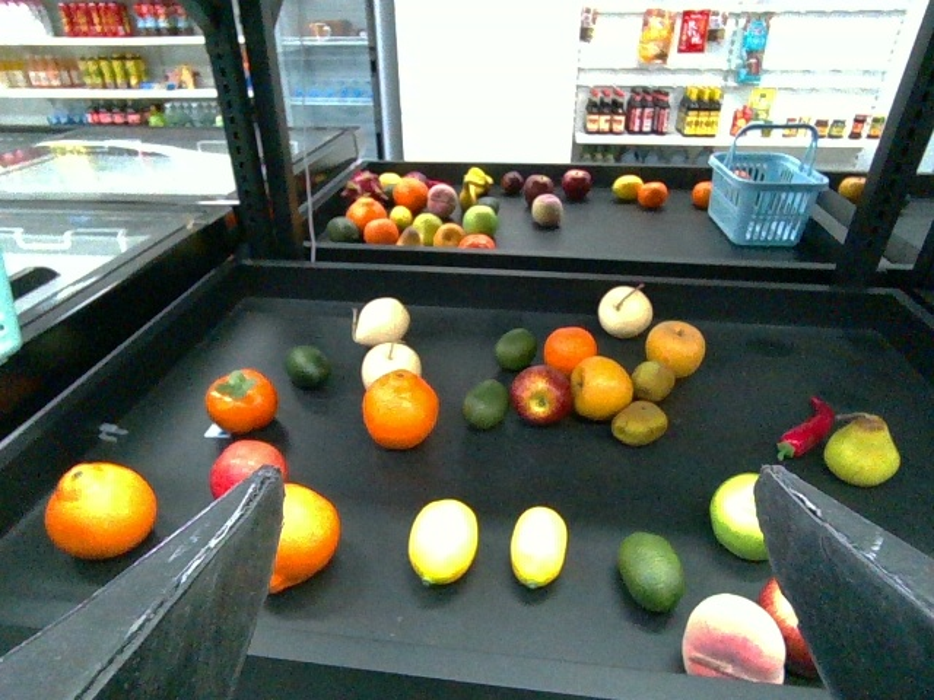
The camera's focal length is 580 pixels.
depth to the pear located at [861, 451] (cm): 64.6
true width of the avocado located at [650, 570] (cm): 5.9
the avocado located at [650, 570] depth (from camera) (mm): 523
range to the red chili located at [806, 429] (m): 0.722
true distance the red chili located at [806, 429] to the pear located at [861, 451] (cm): 8.0
